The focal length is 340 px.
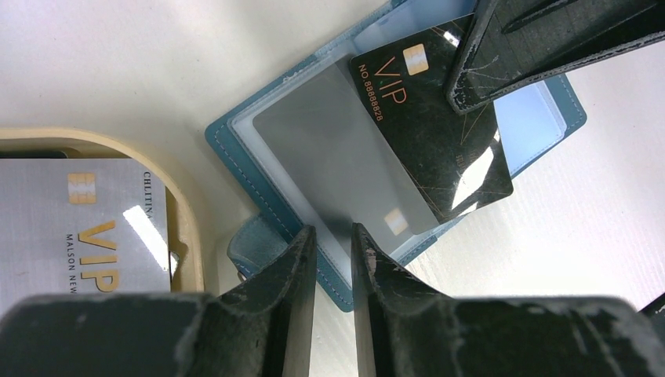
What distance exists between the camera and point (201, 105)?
141mm

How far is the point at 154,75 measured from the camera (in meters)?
0.136

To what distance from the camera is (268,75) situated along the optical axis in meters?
0.145

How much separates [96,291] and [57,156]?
0.170ft

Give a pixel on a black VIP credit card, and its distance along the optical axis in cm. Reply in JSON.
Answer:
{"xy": [439, 133], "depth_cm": 15.1}

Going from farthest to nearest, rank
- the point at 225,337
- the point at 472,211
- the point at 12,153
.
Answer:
the point at 472,211, the point at 12,153, the point at 225,337

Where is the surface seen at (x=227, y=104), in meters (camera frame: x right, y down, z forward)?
(-0.047, -0.036, 0.143)

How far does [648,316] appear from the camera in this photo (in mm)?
201

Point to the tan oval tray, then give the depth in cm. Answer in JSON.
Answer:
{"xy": [192, 236], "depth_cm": 10.3}

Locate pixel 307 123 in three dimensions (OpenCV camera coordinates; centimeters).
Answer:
(-1.3, -2.8, 14.3)

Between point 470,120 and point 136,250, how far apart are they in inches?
5.80

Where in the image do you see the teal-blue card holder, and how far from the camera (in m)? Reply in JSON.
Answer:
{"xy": [235, 141], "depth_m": 0.138}

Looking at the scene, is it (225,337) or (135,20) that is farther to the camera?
(135,20)

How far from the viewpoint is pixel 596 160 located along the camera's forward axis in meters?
0.185

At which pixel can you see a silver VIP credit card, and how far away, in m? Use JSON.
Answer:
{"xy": [86, 228], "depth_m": 0.121}

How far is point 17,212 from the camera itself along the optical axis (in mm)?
116

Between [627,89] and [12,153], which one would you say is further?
[627,89]

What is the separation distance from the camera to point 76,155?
0.397 feet

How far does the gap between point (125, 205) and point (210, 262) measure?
0.130 ft

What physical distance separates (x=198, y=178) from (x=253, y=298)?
0.085m

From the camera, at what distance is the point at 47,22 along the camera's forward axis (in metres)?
0.127
